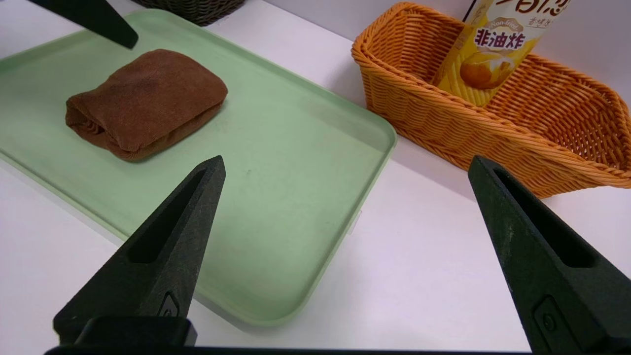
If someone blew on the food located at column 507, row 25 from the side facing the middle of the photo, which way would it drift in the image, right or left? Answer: right
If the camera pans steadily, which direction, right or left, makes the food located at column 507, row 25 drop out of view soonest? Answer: left
